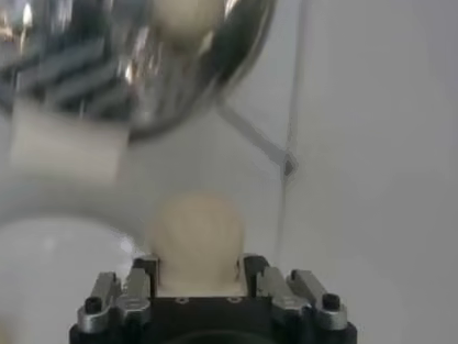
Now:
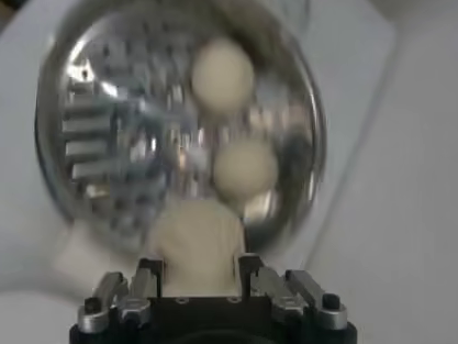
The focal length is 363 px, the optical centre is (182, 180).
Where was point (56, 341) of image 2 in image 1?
[69, 263]
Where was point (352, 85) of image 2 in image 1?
out of view
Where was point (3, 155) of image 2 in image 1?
out of view
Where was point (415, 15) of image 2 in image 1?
out of view
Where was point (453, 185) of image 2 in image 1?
out of view
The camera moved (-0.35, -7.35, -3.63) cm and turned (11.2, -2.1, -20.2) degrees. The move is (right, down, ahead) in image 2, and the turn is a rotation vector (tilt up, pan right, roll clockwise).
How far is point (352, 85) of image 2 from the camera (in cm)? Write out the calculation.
Match in image 1: out of view, so can't triangulate
Estimated depth ≈ 71.4 cm
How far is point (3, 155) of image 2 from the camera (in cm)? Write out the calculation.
Match in image 1: out of view, so can't triangulate
Estimated depth ≈ 47.5 cm
